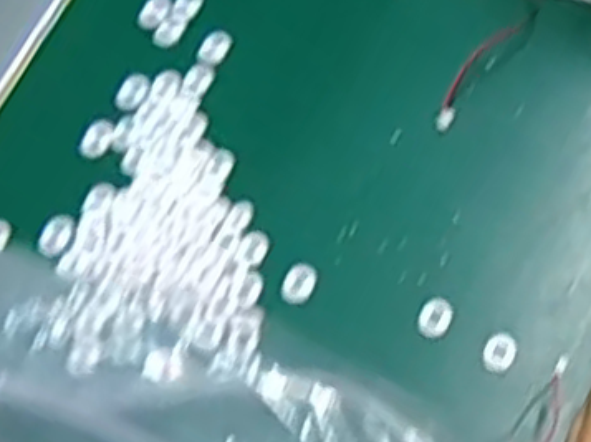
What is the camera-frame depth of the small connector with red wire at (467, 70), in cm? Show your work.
Edges: (532, 9), (435, 130)
Physical span parallel to the image plane ≈ 6.1 cm
Apparent span = sqrt((532 - 435)^2 + (130 - 9)^2) = 155 px
Focal length ≈ 1050 px
Depth = focal length * physical span / apparent span = 1050 * 6.1 / 155 = 41.3 cm
